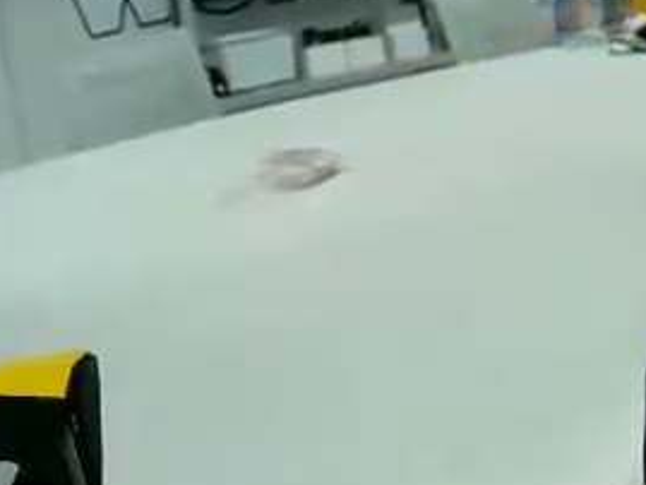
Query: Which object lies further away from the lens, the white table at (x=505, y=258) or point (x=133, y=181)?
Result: I'd go with point (x=133, y=181).
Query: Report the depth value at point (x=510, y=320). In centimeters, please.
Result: The camera is 23 centimeters from point (x=510, y=320).
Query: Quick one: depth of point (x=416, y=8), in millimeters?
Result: About 2868 millimeters from the camera.
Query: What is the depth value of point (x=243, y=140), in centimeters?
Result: 81 centimeters.
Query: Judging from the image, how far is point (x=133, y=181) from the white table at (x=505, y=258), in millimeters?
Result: Best guess: 566 millimeters.
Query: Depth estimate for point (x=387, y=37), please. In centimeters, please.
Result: About 254 centimeters from the camera.
